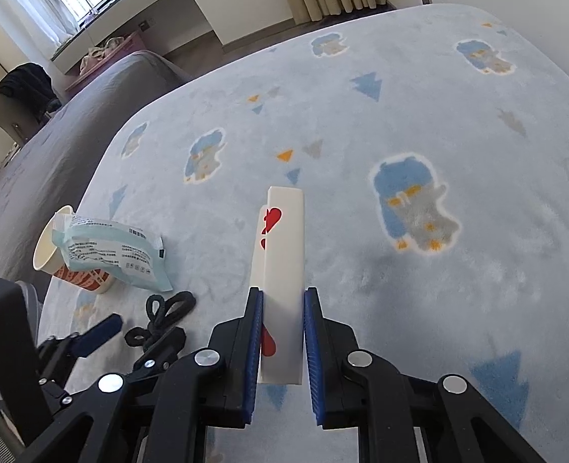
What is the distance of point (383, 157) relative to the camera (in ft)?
0.77

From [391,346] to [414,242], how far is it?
2.70 inches

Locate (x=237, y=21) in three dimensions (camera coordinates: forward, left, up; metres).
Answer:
(1.568, 0.287, 1.282)

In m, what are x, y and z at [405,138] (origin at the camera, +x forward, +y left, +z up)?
(0.235, -0.101, 0.077)

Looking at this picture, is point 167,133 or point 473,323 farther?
point 167,133

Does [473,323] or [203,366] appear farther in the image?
[473,323]

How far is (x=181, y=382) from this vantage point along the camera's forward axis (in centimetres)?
6.5

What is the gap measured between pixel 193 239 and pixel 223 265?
0.158ft

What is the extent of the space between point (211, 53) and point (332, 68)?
193.2cm

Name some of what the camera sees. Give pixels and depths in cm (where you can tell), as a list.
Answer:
- grey bed (43, 166): 61.3 cm
- hair tie (163, 313)

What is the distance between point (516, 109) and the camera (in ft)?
0.66

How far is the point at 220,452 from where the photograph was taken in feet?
0.52

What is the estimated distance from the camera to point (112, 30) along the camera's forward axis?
5.478ft

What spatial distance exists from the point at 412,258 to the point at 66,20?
3.20 meters

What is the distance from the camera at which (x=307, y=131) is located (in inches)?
11.28

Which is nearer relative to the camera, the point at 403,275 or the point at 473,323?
the point at 473,323

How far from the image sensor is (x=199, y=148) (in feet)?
1.15

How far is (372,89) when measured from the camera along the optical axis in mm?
285
